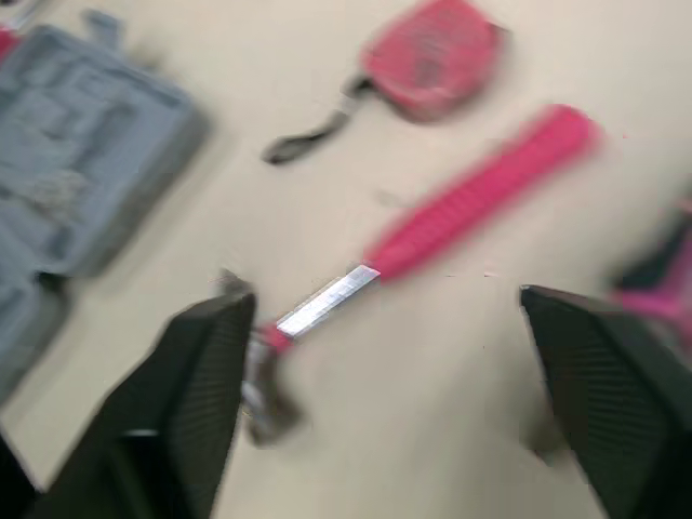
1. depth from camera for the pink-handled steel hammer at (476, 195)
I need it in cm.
approx. 17.0cm
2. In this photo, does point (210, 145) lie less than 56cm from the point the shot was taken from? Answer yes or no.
yes
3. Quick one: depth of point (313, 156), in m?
approx. 0.226m
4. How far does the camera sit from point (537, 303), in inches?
approx. 3.8in
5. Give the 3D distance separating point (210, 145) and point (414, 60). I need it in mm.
approx. 129mm
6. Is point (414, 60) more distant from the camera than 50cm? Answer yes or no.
no
